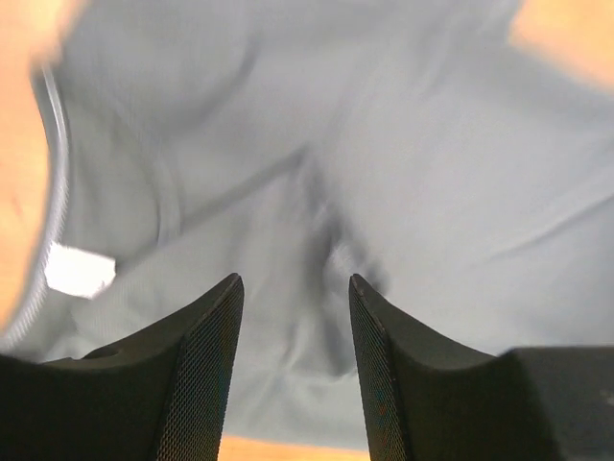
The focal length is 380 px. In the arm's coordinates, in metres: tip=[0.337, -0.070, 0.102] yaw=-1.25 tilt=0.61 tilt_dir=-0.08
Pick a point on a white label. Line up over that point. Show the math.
White label: at (75, 273)
Where the gripper would land: (260, 222)
Gap right in the image ≈ -0.107 m
Gap up in the image ≈ -0.021 m
Image right, in the arm's axes = (cos(yaw), sin(yaw)) = (cos(-1.25), sin(-1.25)) = (0.315, -0.949)
Image up, in the arm's axes = (-sin(yaw), cos(yaw)) = (0.949, 0.315)
Move = gap right × image right + gap up × image up = -0.107 × (0.315, -0.949) + (-0.021) × (0.949, 0.315) = (-0.054, 0.095) m
New position = tip + move = (0.337, -0.070) + (-0.054, 0.095) = (0.283, 0.025) m
Distance to move = √((-0.054)² + 0.095²) = 0.109 m
Already lined up (within 0.02 m)? 0.109 ≥ 0.02, so no
